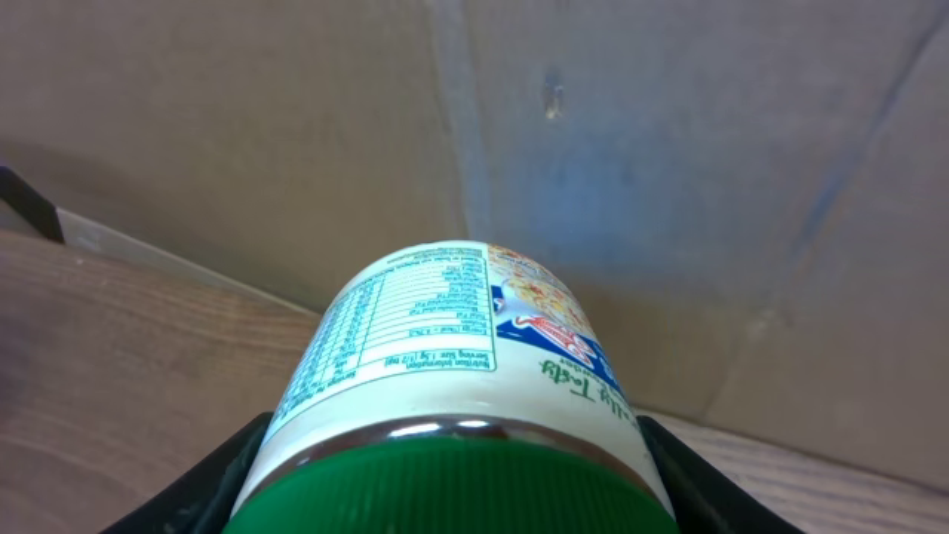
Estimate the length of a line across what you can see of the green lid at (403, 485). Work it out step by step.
Actual size: about 4.9 cm
Endpoints: (270, 485), (633, 485)
Size in the image = 633 - 270 = 363 px
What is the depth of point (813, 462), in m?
0.293
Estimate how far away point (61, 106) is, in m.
0.328
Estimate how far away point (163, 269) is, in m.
0.487
